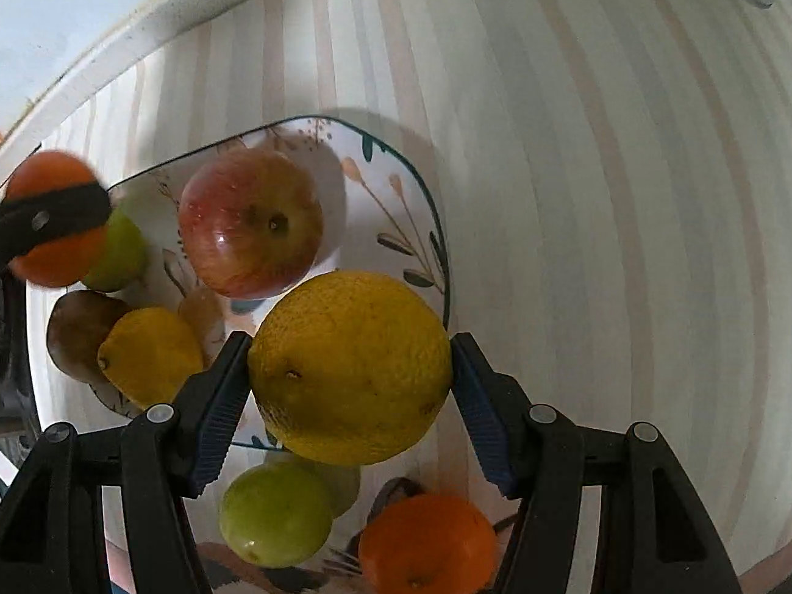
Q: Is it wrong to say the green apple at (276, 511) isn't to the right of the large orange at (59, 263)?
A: yes
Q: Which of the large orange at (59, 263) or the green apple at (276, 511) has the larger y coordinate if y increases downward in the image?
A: the green apple
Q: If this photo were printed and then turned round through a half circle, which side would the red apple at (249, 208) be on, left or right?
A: right
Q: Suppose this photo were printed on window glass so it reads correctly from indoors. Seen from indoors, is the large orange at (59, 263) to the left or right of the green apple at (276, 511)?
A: left
